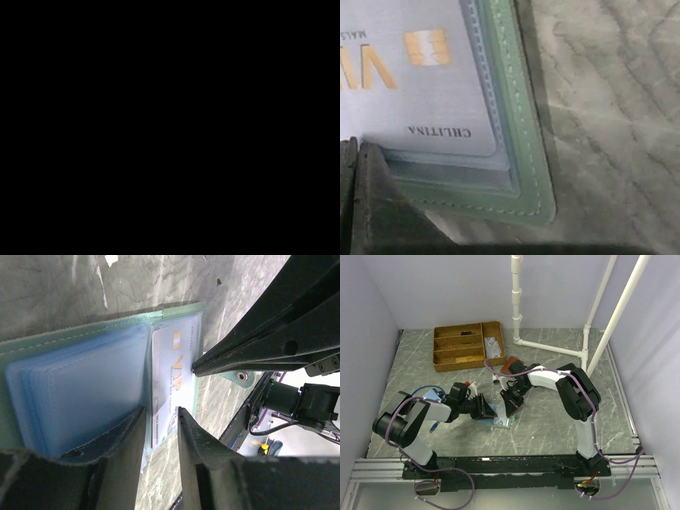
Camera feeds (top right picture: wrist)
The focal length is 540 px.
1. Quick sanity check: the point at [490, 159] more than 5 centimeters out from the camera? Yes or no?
Yes.
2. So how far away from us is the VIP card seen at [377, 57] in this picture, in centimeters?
13.2 centimeters.
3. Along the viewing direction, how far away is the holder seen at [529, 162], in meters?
0.129 meters.
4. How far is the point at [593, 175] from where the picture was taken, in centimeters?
12.6 centimeters.
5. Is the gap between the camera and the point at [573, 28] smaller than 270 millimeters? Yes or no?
Yes.
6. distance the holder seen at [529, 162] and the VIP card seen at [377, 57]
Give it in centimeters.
4.5 centimeters.
